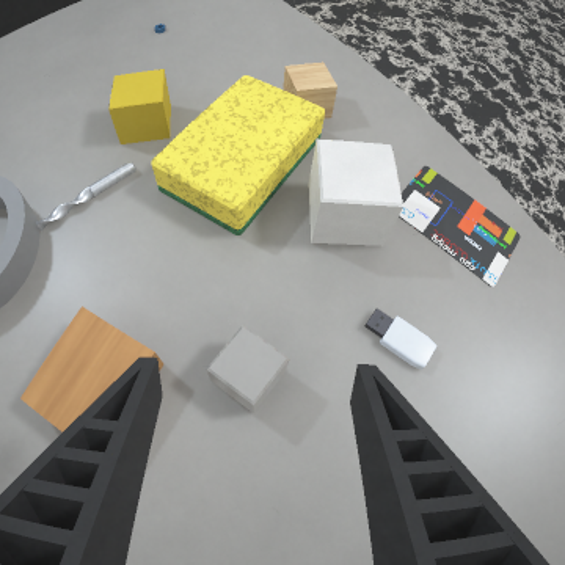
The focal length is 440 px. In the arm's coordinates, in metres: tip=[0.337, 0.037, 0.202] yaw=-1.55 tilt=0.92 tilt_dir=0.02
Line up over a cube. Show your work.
Cube: pixel (353, 193)
Where the gripper would land if lowered straight down: (254, 429)
Error right in the image ≈ 0.047 m
Error up in the image ≈ 0.115 m
Image right, in the arm's axes = (cos(yaw), sin(yaw)) = (cos(-1.55), sin(-1.55)) = (0.021, -1.000)
Image up, in the arm's axes = (-sin(yaw), cos(yaw)) = (1.000, 0.021)
Move = error right · image right + error up · image up = 0.047 · (0.021, -1.000) + 0.115 · (1.000, 0.021) = (0.116, -0.045) m
New position = tip + move = (0.337, 0.037) + (0.116, -0.045) = (0.453, -0.008) m
Length of the move = √(0.116² + (-0.045)²) = 0.124 m
Lined up already (within 0.02 m)? 0.124 ≥ 0.02, so no
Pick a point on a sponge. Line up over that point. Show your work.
Sponge: pixel (239, 153)
Where the gripper would land if lowered straight down: (254, 429)
Error right in the image ≈ -0.015 m
Error up in the image ≈ 0.153 m
Image right, in the arm's axes = (cos(yaw), sin(yaw)) = (cos(-1.55), sin(-1.55)) = (0.021, -1.000)
Image up, in the arm's axes = (-sin(yaw), cos(yaw)) = (1.000, 0.021)
Move = error right · image right + error up · image up = -0.015 · (0.021, -1.000) + 0.153 · (1.000, 0.021) = (0.153, 0.018) m
New position = tip + move = (0.337, 0.037) + (0.153, 0.018) = (0.490, 0.055) m
Length of the move = √(0.153² + 0.018²) = 0.154 m
Lined up already (within 0.02 m)? 0.154 ≥ 0.02, so no
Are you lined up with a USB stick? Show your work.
USB stick: pixel (402, 338)
Where the gripper would land if lowered straight down: (254, 429)
Error right in the image ≈ 0.079 m
Error up in the image ≈ 0.048 m
Image right, in the arm's axes = (cos(yaw), sin(yaw)) = (cos(-1.55), sin(-1.55)) = (0.021, -1.000)
Image up, in the arm's axes = (-sin(yaw), cos(yaw)) = (1.000, 0.021)
Move = error right · image right + error up · image up = 0.079 · (0.021, -1.000) + 0.048 · (1.000, 0.021) = (0.050, -0.078) m
New position = tip + move = (0.337, 0.037) + (0.050, -0.078) = (0.387, -0.041) m
Length of the move = √(0.050² + (-0.078)²) = 0.093 m
Lined up (within 0.02 m)? 0.093 ≥ 0.02, so no
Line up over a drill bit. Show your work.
Drill bit: pixel (90, 193)
Where the gripper would land if lowered straight down: (254, 429)
Error right in the image ≈ -0.114 m
Error up in the image ≈ 0.140 m
Image right, in the arm's axes = (cos(yaw), sin(yaw)) = (cos(-1.55), sin(-1.55)) = (0.021, -1.000)
Image up, in the arm's axes = (-sin(yaw), cos(yaw)) = (1.000, 0.021)
Move = error right · image right + error up · image up = -0.114 · (0.021, -1.000) + 0.140 · (1.000, 0.021) = (0.138, 0.117) m
New position = tip + move = (0.337, 0.037) + (0.138, 0.117) = (0.475, 0.154) m
Length of the move = √(0.138² + 0.117²) = 0.181 m
Lined up already (within 0.02 m)? 0.181 ≥ 0.02, so no
